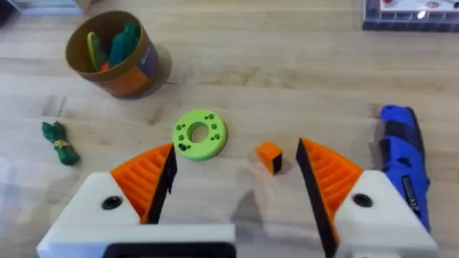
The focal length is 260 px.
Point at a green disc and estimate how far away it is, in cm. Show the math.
Pixel: (201, 150)
Endpoints: (172, 135), (226, 135)
Span in the image = 226 − 172 = 54 px
Physical span ≈ 9.1 cm
Depth = focal length × physical span / span in the image = 260 × 9.1 / 54 = 43.8 cm
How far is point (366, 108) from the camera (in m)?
0.418
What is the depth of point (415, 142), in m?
0.350
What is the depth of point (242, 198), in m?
0.396
